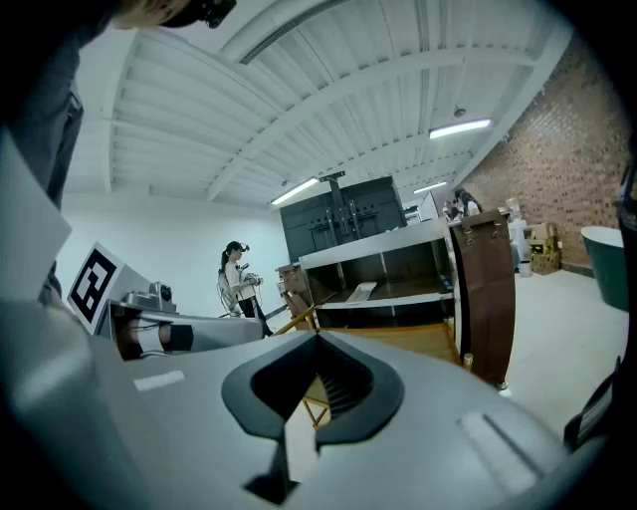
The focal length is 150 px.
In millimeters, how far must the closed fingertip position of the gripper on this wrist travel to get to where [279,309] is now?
3688

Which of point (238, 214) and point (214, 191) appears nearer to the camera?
point (214, 191)

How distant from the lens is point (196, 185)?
7.271ft

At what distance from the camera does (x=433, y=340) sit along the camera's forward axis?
43.2 cm

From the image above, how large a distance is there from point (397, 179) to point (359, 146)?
7.396ft

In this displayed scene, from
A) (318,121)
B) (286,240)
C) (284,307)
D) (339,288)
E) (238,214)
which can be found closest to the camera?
(339,288)

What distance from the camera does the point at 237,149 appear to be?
1.849 m

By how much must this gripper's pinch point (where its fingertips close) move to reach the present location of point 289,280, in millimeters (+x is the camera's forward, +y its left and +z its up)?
(858, 195, -108)

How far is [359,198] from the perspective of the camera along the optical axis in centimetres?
133.6

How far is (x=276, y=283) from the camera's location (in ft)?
11.738

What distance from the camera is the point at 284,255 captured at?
3977mm

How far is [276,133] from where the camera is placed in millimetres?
1577

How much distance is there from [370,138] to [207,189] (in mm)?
3284

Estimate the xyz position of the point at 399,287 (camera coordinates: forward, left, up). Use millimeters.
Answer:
(795, -455, -181)

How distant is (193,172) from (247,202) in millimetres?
1488

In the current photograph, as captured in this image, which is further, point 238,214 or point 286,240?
point 238,214

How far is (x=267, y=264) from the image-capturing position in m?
3.482

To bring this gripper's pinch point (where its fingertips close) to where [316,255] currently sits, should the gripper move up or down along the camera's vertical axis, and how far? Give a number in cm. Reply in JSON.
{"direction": "up", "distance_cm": 5.4}

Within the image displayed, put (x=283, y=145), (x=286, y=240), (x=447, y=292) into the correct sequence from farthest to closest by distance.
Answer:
1. (x=283, y=145)
2. (x=286, y=240)
3. (x=447, y=292)

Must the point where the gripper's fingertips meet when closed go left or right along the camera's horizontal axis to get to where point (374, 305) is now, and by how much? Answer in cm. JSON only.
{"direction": "right", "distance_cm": 27.4}

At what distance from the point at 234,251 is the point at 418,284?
177.1cm

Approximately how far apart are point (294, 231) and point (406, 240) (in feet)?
3.640

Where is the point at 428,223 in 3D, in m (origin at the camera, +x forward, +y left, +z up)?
(0.492, -0.410, 0.122)

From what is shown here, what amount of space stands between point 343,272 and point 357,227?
39.1 centimetres

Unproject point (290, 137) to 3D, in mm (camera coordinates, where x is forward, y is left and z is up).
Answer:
(1913, 452, 1780)

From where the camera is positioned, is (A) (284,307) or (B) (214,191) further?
(A) (284,307)

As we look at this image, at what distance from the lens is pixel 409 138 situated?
7.502 feet
